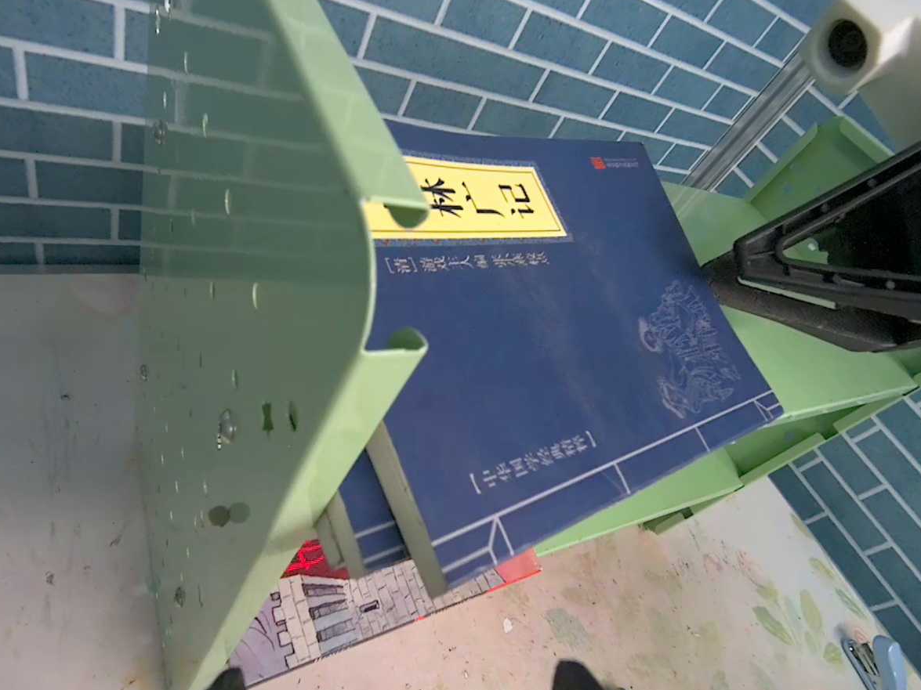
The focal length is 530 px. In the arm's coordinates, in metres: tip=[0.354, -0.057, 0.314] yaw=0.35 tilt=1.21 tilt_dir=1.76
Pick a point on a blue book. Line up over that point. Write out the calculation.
Blue book: at (588, 375)
Going straight down, the gripper lands: below the image
Offset right in the image ≈ 0.069 m
Offset up in the image ≈ 0.090 m
Image right, in the arm's axes = (cos(yaw), sin(yaw)) = (cos(0.35), sin(0.35)) = (0.939, 0.343)
Image up, in the arm's axes = (-sin(yaw), cos(yaw)) = (-0.343, 0.939)
Move = offset right * image right + offset up * image up = 0.069 * (0.939, 0.343) + 0.090 * (-0.343, 0.939) = (0.034, 0.108) m
Goal = tip + move = (0.354, -0.057) + (0.034, 0.108) = (0.388, 0.051) m
Distance to move = sqrt(0.034^2 + 0.108^2) = 0.113 m
Already lined up (within 0.02 m)? 0.113 >= 0.02, so no
